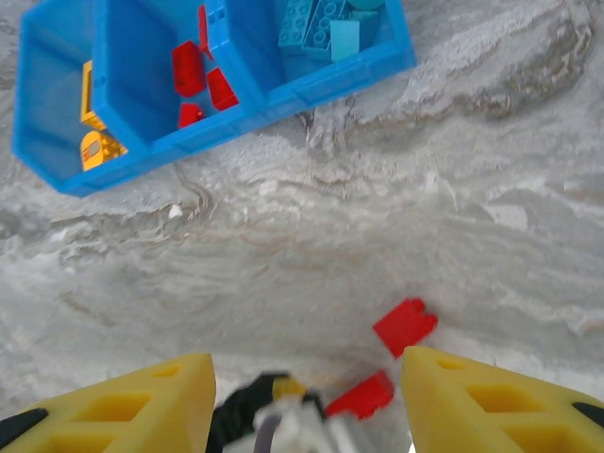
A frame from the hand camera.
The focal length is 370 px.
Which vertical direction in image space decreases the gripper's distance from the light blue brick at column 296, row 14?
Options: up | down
up
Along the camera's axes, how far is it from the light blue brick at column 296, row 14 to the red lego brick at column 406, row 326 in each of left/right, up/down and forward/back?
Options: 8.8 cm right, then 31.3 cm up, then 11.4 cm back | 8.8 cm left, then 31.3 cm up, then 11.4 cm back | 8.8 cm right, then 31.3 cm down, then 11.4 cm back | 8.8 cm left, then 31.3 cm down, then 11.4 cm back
8.8 cm right, then 31.3 cm down, then 11.4 cm back
